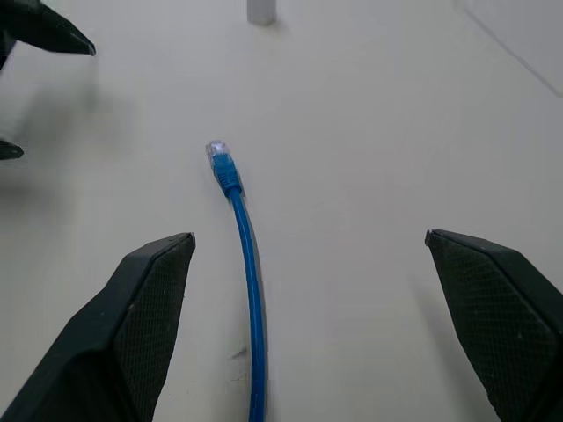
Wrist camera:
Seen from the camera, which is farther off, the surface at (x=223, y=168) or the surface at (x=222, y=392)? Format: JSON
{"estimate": "surface at (x=223, y=168)"}
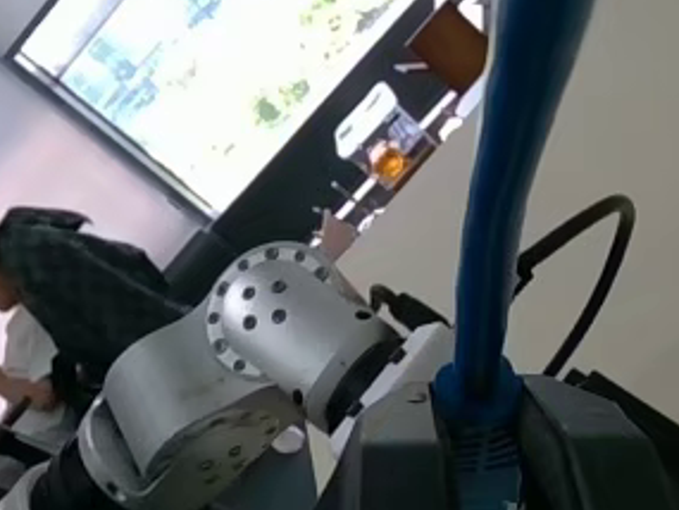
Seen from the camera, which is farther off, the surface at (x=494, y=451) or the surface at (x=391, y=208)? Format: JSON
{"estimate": "surface at (x=391, y=208)"}
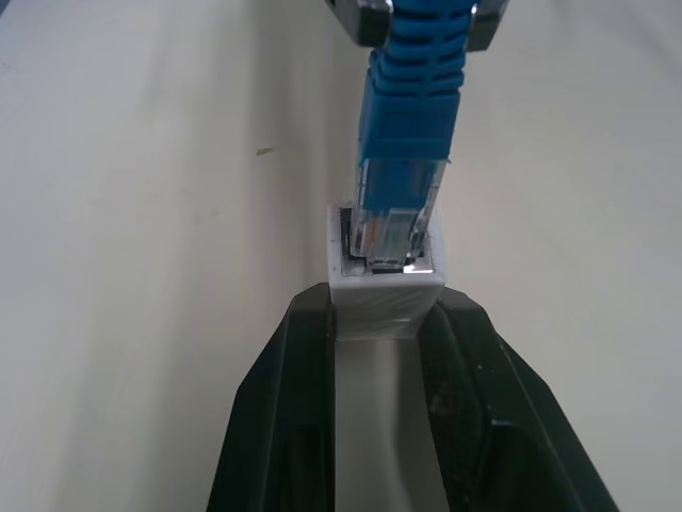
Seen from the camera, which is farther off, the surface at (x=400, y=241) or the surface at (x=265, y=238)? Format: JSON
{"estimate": "surface at (x=265, y=238)"}
